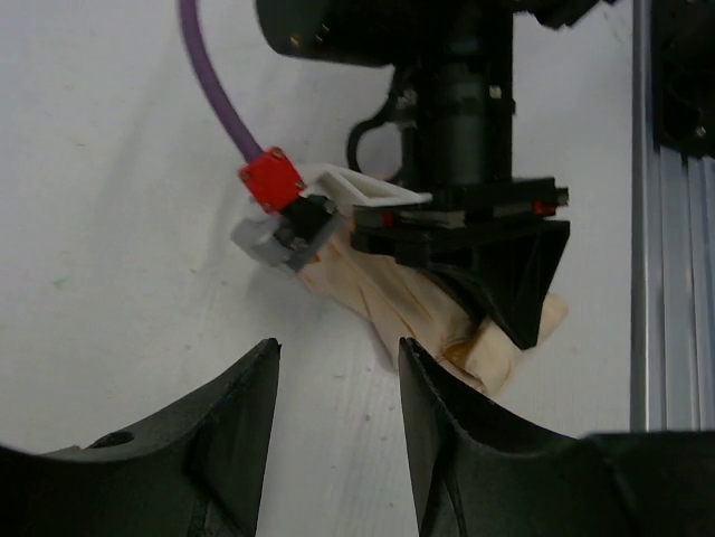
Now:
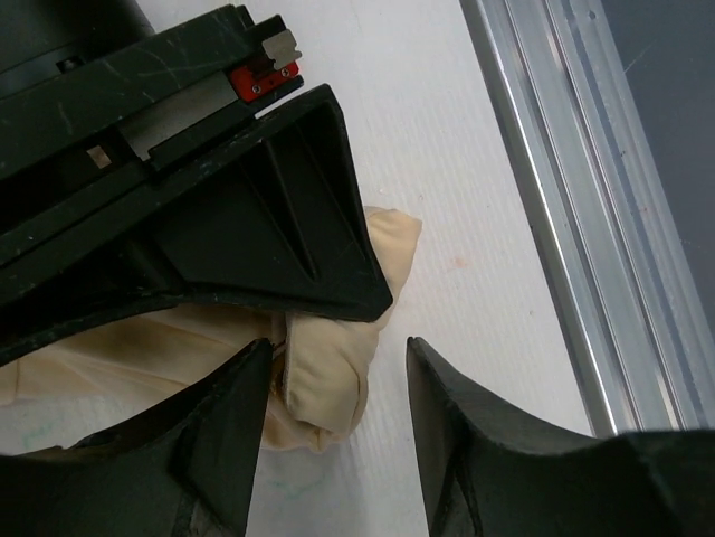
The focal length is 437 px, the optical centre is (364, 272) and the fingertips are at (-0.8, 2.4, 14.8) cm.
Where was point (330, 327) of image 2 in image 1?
[505, 338]
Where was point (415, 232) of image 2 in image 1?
[563, 313]
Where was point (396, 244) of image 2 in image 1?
[552, 313]
